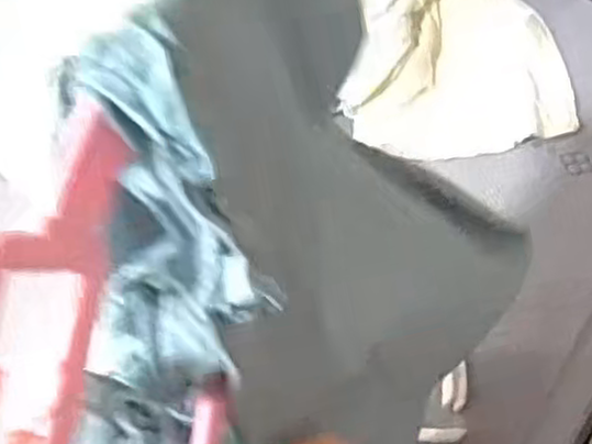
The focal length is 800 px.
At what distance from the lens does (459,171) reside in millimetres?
1044

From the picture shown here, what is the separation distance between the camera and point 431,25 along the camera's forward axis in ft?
3.69

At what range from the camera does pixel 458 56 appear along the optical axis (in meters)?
1.11

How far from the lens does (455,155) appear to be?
3.446 feet

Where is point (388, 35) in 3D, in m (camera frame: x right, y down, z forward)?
(0.122, -0.241, 1.053)

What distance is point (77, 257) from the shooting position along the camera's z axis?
0.694 feet

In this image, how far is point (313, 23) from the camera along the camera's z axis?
0.36 m

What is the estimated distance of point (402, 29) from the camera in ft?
3.50

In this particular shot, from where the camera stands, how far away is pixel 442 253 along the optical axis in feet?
1.85

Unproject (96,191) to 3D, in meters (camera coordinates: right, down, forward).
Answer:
(-0.046, -0.007, 0.218)

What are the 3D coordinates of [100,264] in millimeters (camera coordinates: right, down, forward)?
(-46, 11, 219)

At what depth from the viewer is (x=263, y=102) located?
12.92 inches
